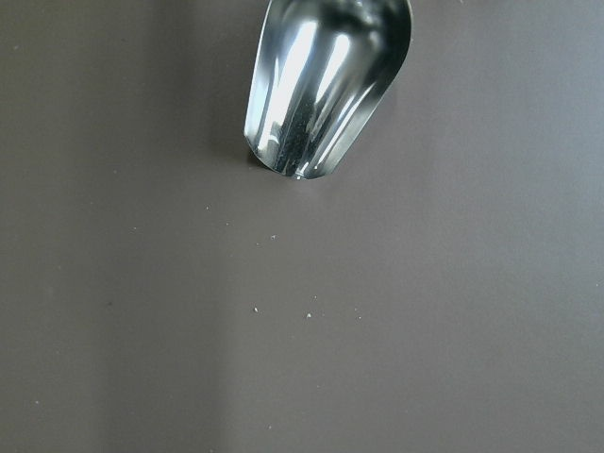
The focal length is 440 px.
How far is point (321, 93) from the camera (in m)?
0.308
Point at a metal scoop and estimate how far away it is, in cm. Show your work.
Position in the image: (330, 57)
Edge pixels: (254, 71), (382, 95)
Size in the image = sqrt((382 - 254)^2 + (95 - 71)^2) = 130 px
True size: about 9.3 cm
Distance = focal length * true size / size in the image = 440 * 9.3 / 130 = 31.5 cm
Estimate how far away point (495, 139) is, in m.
0.335
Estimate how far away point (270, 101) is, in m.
0.304
